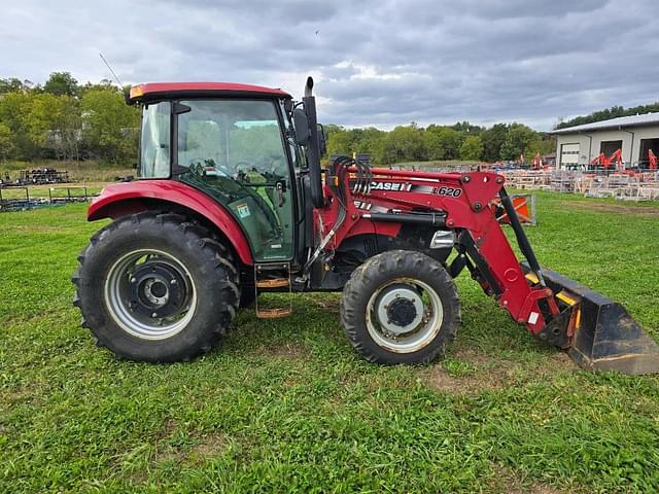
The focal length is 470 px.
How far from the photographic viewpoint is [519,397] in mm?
3420

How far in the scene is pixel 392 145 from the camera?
172 feet

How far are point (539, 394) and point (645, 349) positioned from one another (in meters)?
1.05

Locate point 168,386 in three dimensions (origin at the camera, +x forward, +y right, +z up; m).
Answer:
(3.60, -1.24, -1.07)

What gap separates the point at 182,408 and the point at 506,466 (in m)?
2.14

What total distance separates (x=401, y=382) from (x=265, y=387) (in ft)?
3.45

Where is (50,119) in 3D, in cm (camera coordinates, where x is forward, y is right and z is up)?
(5738, -3404, 1554)

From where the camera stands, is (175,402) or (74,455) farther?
(175,402)

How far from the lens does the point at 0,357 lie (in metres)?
4.18

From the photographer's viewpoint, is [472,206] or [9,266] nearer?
[472,206]

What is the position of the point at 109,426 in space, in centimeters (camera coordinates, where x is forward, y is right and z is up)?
(310, -145, -119)

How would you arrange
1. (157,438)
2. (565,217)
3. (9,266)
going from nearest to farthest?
1. (157,438)
2. (9,266)
3. (565,217)

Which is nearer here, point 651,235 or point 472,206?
point 472,206

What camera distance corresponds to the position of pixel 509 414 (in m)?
3.22

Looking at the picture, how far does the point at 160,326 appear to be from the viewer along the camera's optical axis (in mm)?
4176

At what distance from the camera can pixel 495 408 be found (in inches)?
129

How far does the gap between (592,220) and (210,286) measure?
1168 cm

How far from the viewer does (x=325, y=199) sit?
4285mm

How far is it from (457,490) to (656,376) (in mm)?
2196

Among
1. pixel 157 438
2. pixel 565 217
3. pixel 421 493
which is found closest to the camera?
pixel 421 493

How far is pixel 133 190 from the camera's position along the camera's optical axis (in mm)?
3939

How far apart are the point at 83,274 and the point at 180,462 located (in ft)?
6.50

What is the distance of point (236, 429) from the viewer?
305cm
